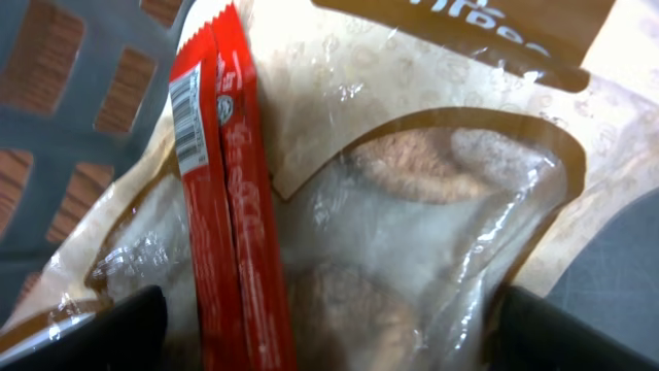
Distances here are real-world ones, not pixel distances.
Operator: Can you estimate how far pixel (241, 94) is from pixel (217, 180)? A rough figure will do.
Robot: 0.02 meters
Operator: From the camera, how far is the red bar wrapper at (221, 196)? A rough figure will do.
Robot: 0.07 meters
Operator: Pixel (237, 296) — depth? A rough figure will do.
Robot: 0.07 meters
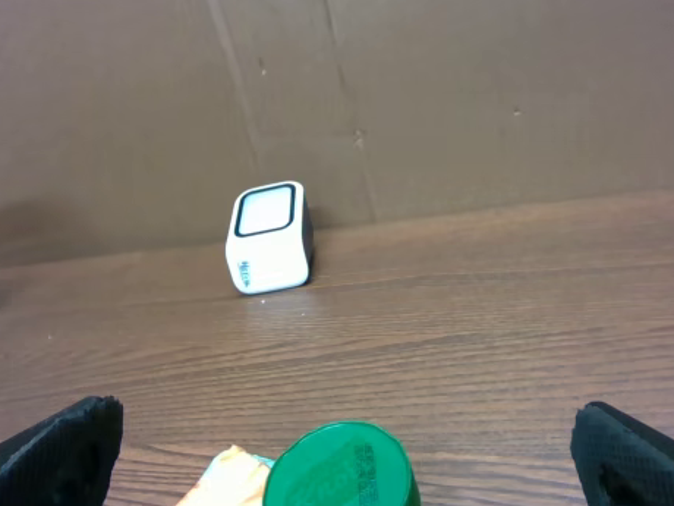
Operator: Can you estimate how far pixel (172, 361) is from the cardboard wall at (471, 90)? A rough figure will do.
Robot: 0.44 meters
Operator: From the camera, how far is the cardboard wall at (471, 90)? A rough figure will do.
Robot: 0.54 meters
Operator: Pixel (501, 324) — depth? A rough figure will do.
Robot: 0.39 meters
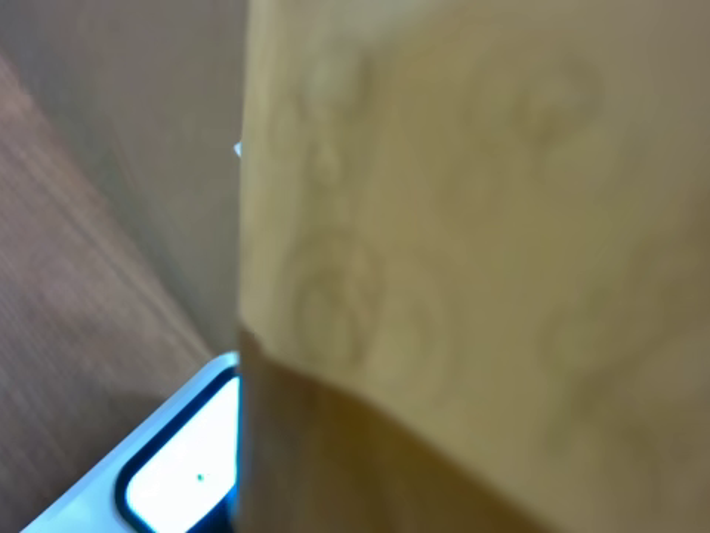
Operator: Can you estimate how far pixel (31, 367) is from pixel (136, 470)? A rough figure will do.
Robot: 0.11 meters
Operator: From the camera, how far is pixel (136, 34)? A rough figure will do.
Robot: 0.34 meters
Operator: The white scanner at (178, 477) — depth? A rough figure will do.
Robot: 0.21 meters
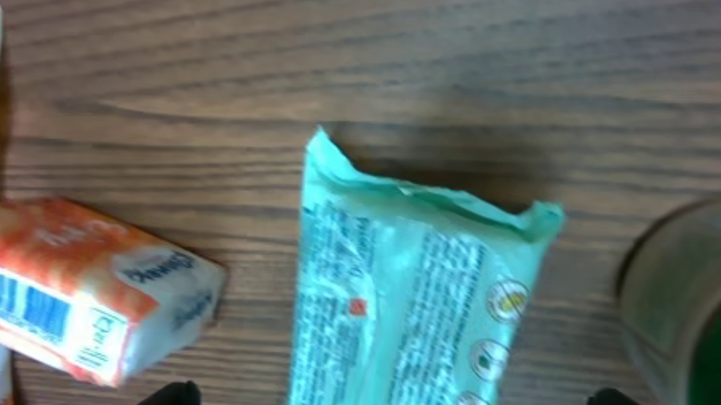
Operator: Can you estimate how far the teal packet at (410, 342) is from pixel (247, 86)? A rough figure will do.
Robot: 0.10 meters
Operator: From the camera, how far is pixel (686, 297)? A rough figure will do.
Robot: 0.12 meters
Operator: The teal packet at (410, 342) — depth? A rough figure will do.
Robot: 0.16 meters
